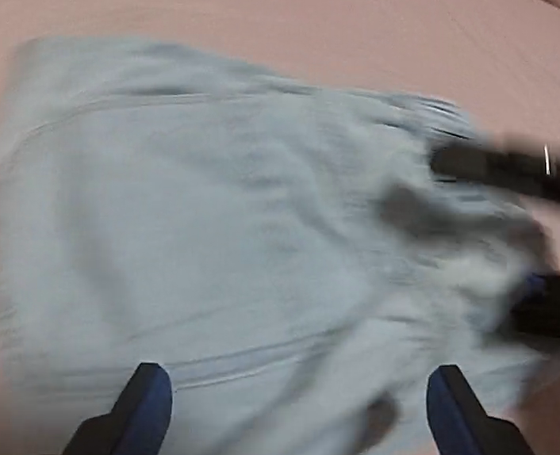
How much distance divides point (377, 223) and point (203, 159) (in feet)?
0.275

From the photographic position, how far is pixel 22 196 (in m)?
0.163

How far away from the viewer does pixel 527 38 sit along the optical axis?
0.526m

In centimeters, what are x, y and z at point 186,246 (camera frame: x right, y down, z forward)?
(-3.5, 0.7, 18.0)

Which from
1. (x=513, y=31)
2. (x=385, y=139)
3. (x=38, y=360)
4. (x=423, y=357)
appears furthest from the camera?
(x=513, y=31)

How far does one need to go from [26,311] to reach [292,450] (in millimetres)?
99

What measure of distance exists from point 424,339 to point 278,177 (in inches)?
3.75

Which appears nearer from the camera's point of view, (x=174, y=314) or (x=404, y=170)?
(x=174, y=314)

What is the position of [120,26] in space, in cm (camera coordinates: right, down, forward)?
(-8.7, -11.0, 24.1)

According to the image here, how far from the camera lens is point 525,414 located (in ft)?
0.646

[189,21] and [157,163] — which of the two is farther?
[189,21]

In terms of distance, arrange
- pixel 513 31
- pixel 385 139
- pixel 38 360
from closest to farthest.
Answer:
pixel 38 360 → pixel 385 139 → pixel 513 31

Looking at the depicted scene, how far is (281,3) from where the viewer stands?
319mm

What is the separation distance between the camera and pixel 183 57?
243 mm

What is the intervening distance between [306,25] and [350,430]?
0.852 ft

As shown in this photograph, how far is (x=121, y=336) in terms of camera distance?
0.151m

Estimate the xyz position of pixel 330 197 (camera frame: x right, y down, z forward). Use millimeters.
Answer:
(23, -13, 219)

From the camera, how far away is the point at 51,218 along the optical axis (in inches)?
6.43

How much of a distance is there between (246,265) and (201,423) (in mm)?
64

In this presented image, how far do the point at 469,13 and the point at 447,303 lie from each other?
0.411 meters

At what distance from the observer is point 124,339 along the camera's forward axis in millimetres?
150

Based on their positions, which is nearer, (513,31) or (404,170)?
(404,170)

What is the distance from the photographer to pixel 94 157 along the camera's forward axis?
186 mm
